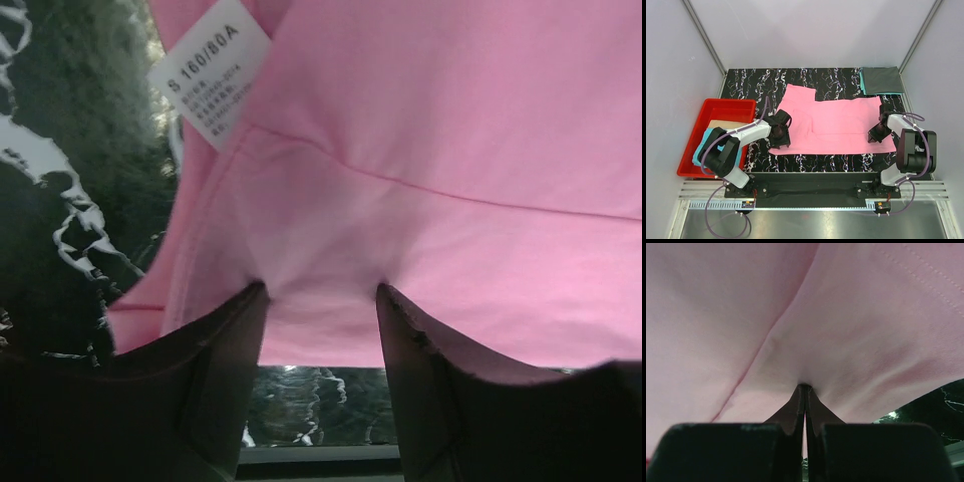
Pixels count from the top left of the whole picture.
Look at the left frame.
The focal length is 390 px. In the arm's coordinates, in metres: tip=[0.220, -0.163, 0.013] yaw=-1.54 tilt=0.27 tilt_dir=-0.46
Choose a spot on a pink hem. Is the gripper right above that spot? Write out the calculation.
Pink hem: pixel (452, 130)
Where the gripper would land: (317, 291)
Error right in the image: about 0.040 m
Error up in the image: about 0.063 m
Image right, in the arm's axes = (cos(yaw), sin(yaw)) = (cos(-1.54), sin(-1.54)) = (0.031, -1.000)
Image up, in the arm's axes = (-sin(yaw), cos(yaw)) = (1.000, 0.031)
Move = error right * image right + error up * image up = 0.040 * (0.031, -1.000) + 0.063 * (1.000, 0.031) = (0.064, -0.038) m
New position = tip + move = (0.220, -0.163) + (0.064, -0.038) = (0.284, -0.201) m
Length of the move = sqrt(0.064^2 + (-0.038)^2) = 0.074 m
Lined up (within 0.02 m)? 0.074 >= 0.02, so no
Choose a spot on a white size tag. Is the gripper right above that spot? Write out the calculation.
White size tag: pixel (209, 70)
Where the gripper would land: (317, 291)
Error right in the image: about -0.028 m
Error up in the image: about 0.080 m
Image right, in the arm's axes = (cos(yaw), sin(yaw)) = (cos(-1.54), sin(-1.54)) = (0.031, -1.000)
Image up, in the arm's axes = (-sin(yaw), cos(yaw)) = (1.000, 0.031)
Move = error right * image right + error up * image up = -0.028 * (0.031, -1.000) + 0.080 * (1.000, 0.031) = (0.079, 0.030) m
New position = tip + move = (0.220, -0.163) + (0.079, 0.030) = (0.299, -0.133) m
Length of the move = sqrt(0.079^2 + 0.030^2) = 0.085 m
Lined up (within 0.02 m)? 0.085 >= 0.02, so no
